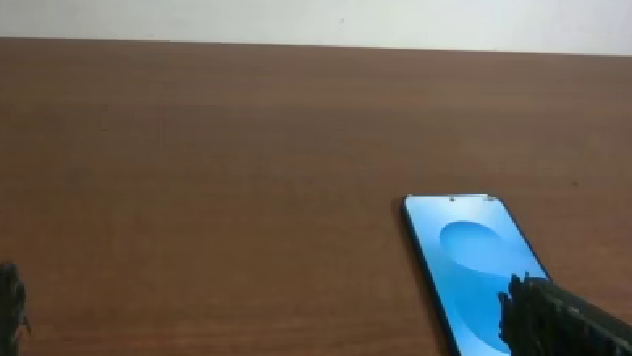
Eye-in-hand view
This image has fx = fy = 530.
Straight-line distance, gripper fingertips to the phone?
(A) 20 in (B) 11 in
(B) 11 in

